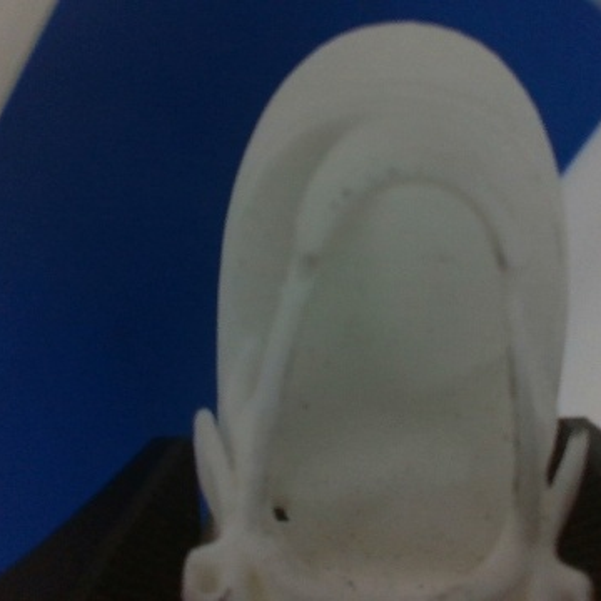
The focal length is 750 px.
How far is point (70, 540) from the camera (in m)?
0.086
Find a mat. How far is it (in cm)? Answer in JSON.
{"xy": [89, 286], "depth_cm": 16.7}
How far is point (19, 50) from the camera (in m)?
0.155
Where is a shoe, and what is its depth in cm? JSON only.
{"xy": [398, 318], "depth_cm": 13.2}
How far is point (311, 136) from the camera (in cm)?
15.0
